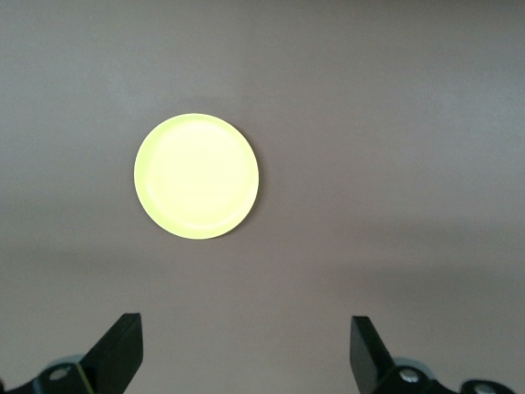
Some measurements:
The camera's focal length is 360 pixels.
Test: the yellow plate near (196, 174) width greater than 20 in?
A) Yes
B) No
B
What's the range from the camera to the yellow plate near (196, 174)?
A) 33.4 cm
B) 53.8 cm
B
